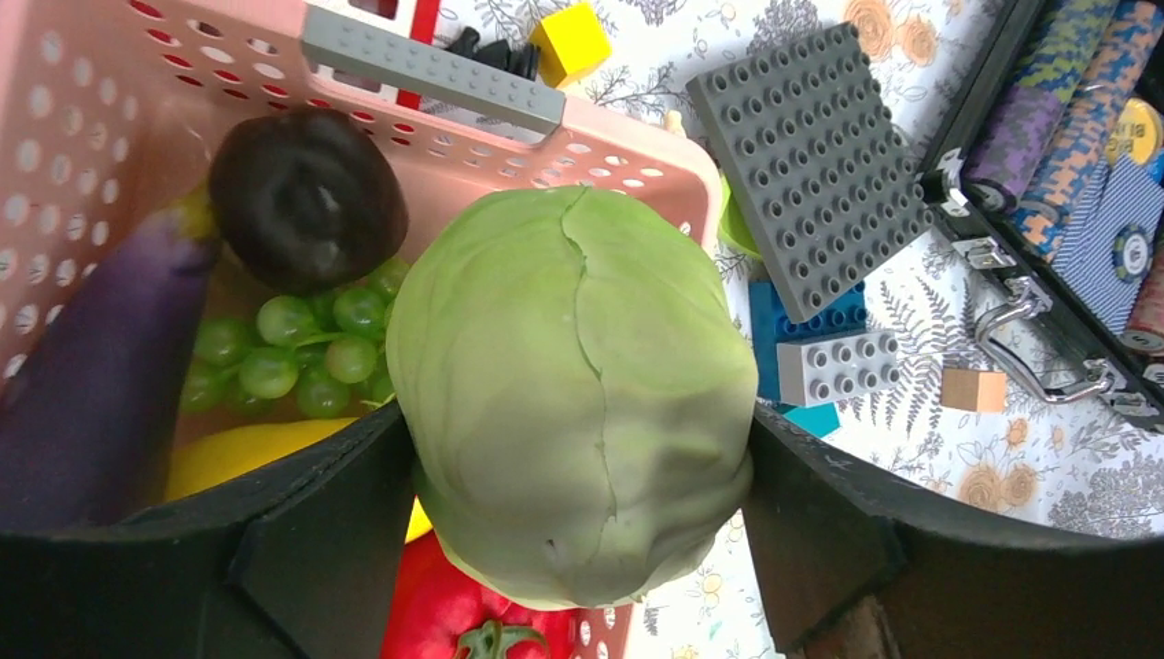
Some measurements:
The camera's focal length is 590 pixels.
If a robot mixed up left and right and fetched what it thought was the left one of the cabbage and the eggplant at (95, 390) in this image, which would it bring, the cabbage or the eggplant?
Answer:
the cabbage
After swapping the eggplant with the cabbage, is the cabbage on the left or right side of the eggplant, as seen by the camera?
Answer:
left
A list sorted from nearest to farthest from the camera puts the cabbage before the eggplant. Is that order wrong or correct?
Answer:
correct
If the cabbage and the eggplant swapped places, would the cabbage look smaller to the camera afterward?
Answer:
yes
